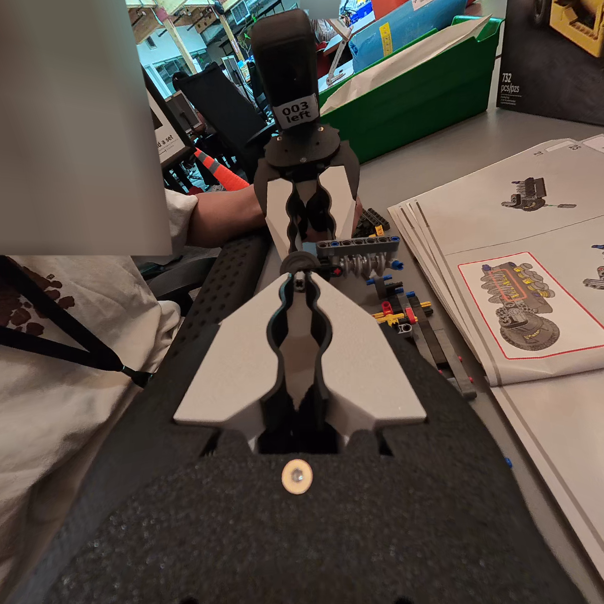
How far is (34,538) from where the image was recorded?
0.798ft

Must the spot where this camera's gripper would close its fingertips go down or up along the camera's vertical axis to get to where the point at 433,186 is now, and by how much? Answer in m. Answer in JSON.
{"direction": "up", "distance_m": 0.138}

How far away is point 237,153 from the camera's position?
1223 millimetres

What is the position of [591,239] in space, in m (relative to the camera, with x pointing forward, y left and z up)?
(0.191, -0.218, 0.047)

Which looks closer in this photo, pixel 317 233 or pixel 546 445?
pixel 546 445

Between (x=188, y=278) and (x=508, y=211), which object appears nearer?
(x=508, y=211)

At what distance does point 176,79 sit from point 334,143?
1329 millimetres

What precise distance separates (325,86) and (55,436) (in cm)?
152.4

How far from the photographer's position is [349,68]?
1234 millimetres

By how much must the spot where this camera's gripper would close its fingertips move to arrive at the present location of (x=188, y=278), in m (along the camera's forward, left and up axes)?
(0.374, 0.235, 0.033)

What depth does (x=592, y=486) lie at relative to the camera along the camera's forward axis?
4.73 inches

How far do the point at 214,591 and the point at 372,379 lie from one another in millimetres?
54

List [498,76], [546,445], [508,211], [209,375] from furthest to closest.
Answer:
[498,76] → [508,211] → [546,445] → [209,375]

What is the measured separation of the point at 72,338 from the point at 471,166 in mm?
525

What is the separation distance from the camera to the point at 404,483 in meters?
0.049

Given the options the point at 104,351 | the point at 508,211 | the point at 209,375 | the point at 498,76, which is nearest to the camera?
the point at 209,375

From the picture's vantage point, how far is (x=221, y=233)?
1.445ft

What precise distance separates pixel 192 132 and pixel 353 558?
341.7 centimetres

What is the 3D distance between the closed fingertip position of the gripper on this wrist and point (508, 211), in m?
0.238

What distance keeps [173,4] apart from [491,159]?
739.7 centimetres

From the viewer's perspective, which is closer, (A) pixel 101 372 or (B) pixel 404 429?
(B) pixel 404 429

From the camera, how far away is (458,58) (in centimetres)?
35.3

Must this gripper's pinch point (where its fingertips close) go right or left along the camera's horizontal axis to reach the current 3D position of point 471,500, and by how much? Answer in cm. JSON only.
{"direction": "right", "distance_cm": 3.4}

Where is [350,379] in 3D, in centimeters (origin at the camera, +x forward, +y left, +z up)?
(7.4, -1.4, -2.3)

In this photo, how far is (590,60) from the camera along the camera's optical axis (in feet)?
0.846

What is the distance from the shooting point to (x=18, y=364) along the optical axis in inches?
9.71

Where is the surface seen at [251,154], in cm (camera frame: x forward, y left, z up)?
(122.7, 24.4, 71.5)
